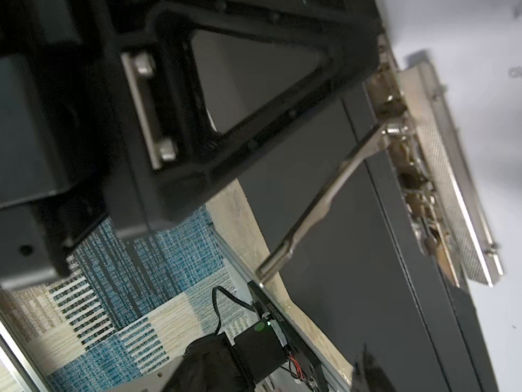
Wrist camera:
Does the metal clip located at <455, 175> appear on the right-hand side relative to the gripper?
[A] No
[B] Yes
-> [B]
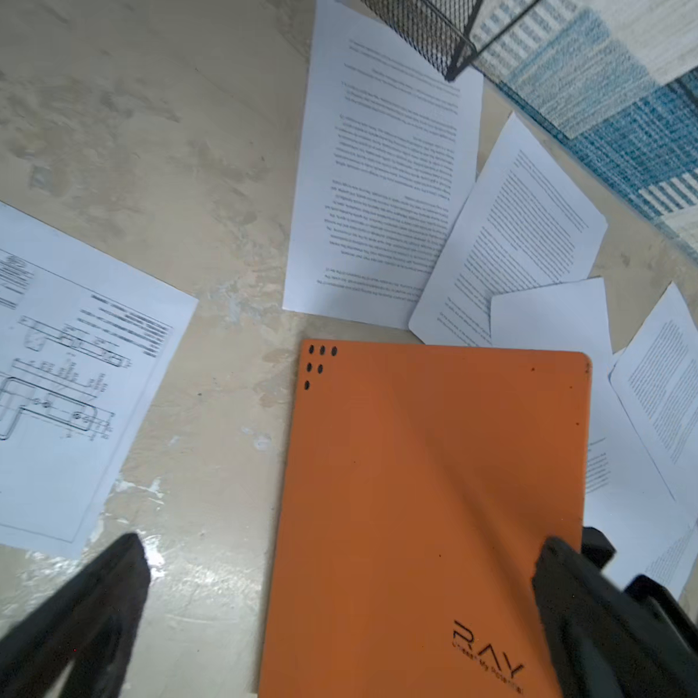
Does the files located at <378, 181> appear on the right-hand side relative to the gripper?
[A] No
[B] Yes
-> [B]
